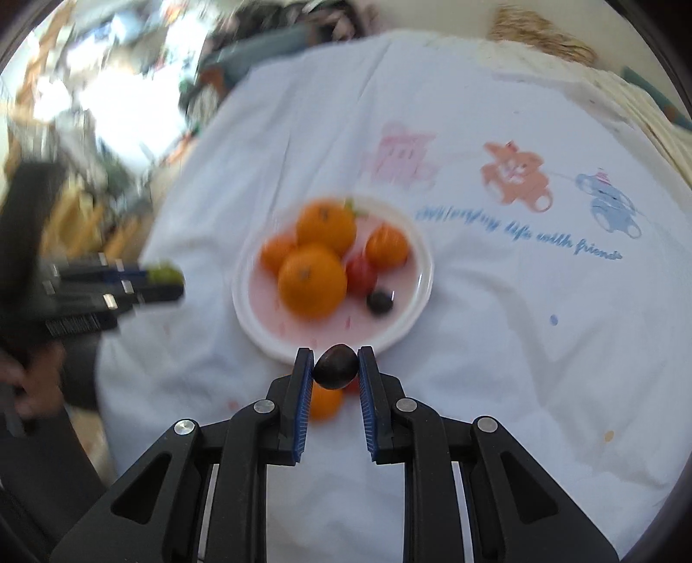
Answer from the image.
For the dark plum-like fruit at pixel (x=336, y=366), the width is two centimetres.
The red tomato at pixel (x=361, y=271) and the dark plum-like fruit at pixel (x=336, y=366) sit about fourteen centimetres from each other.
